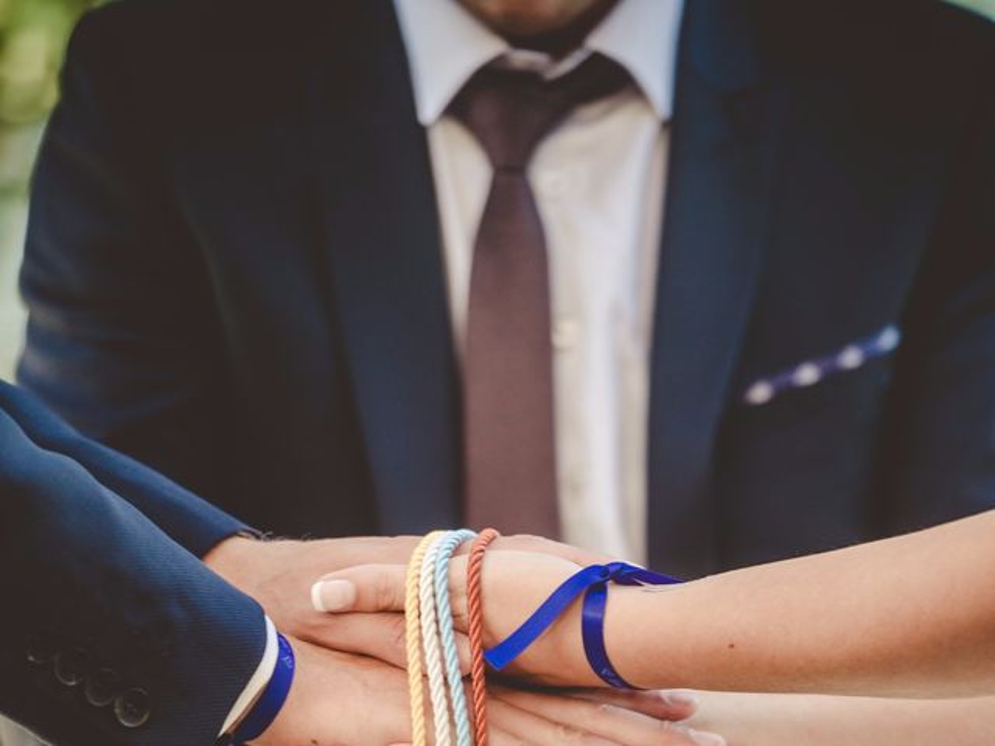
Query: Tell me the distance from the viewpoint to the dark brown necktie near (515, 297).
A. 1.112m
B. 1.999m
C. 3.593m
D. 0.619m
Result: A.
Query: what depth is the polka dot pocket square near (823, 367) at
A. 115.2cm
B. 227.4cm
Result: A.
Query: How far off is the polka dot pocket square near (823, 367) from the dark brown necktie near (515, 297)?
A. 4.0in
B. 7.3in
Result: B.
